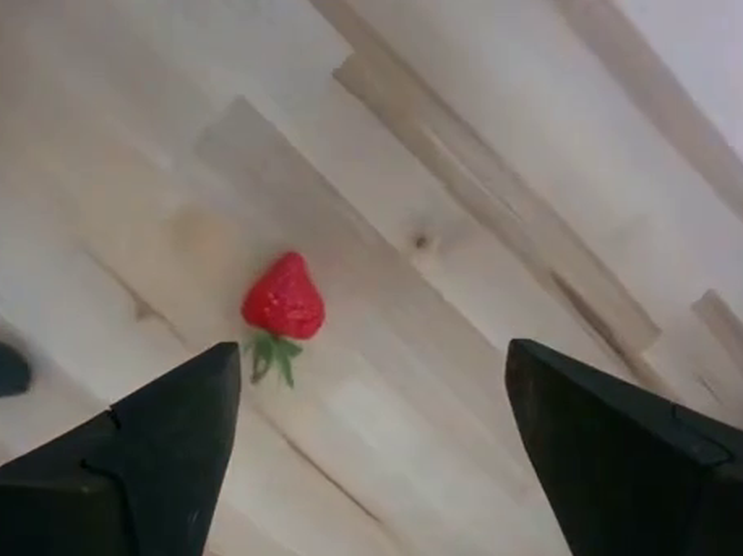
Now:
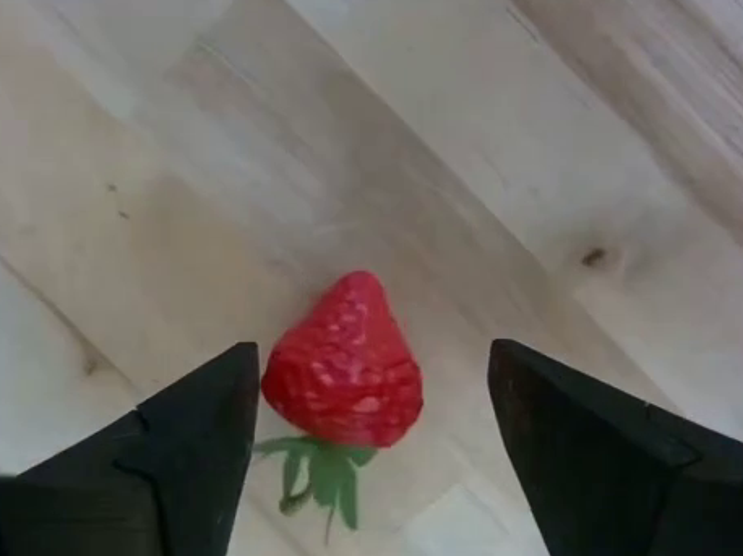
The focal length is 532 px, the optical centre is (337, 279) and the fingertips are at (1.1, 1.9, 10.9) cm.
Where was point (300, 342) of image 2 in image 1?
[263, 286]
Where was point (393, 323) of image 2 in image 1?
[313, 275]
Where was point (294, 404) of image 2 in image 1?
[258, 315]
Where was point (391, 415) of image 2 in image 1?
[308, 321]
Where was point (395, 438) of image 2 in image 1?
[310, 334]
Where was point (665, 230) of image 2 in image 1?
[457, 230]
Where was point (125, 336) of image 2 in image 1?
[165, 296]
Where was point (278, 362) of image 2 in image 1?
[257, 293]
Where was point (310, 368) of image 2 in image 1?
[267, 297]
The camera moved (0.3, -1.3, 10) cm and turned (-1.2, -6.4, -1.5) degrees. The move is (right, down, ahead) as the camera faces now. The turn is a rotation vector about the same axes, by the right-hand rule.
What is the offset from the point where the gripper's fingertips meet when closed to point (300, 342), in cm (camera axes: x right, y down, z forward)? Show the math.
Match in image 1: (263, 286)
Lens distortion: small
Without the rotation = (263, 286) rotated by (1.2, 6.4, 1.5) degrees = (323, 274)
Disparity in y = 274 - 342 = -68 px
Pixels from centre = 274 - 279 = -5 px
Depth = (focal length * move down - pixels from centre * move ahead) / disparity = (532 * (-1.3) - (-5) * 10) / (-68) = (-691.6 - (-50)) / (-68) = -641.6 / (-68) = 9.4 cm
Right of the camera = (x - centre x) * depth / focal length = (300 - 337) * 9.4 / 532 = -0.7 cm
Down from the camera = (y - centre y) * depth / focal length = (342 - 279) * 9.4 / 532 = 1.1 cm
Offset = (right, down, depth) - fingertips = (-0.7, 1.1, 9.4) - (1.1, 1.9, 10.9) = (-1.8, -0.8, -1.5) cm
Between the fingers? maybe
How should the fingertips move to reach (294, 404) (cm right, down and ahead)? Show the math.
Match in image 1: (258, 315)
Lens distortion: small
Without the rotation = (258, 315) rotated by (1.2, 6.4, 1.5) degrees = (317, 302)
Disparity in y = 302 - 404 = -102 px
Pixels from centre = 302 - 279 = 23 px
Depth = (focal length * move down - pixels from centre * move ahead) / disparity = (532 * (-1.3) - 23 * 10) / (-102) = (-691.6 - 230) / (-102) = -921.6 / (-102) = 9.0 cm
Right of the camera = (x - centre x) * depth / focal length = (294 - 337) * 9.0 / 532 = -0.7 cm
Down from the camera = (y - centre y) * depth / focal length = (404 - 279) * 9.0 / 532 = 2.1 cm
Offset = (right, down, depth) - fingertips = (-0.7, 2.1, 9.0) - (1.1, 1.9, 10.9) = (-1.8, 0.2, -1.9) cm
Between the fingers? yes
